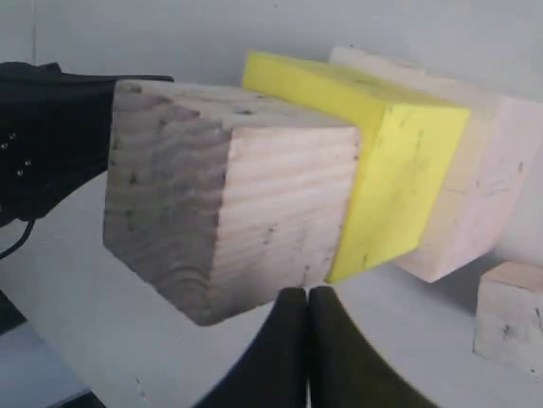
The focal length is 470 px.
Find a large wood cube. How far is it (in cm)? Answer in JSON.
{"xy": [230, 181], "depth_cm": 10.1}
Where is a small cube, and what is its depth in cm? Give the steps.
Position in the image: (529, 305)
Edges: (520, 368), (538, 268)
Span in pixels = √((538 − 520)² + (368 − 268)²) = 102 px
Physical span ≈ 4.8 cm
Distance = focal length × physical span / span in pixels = 470 × 4.8 / 102 = 22.1 cm
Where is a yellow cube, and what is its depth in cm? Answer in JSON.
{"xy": [411, 129], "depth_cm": 14.3}
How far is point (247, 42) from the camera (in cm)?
35.9
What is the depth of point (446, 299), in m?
0.27
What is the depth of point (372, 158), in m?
0.13
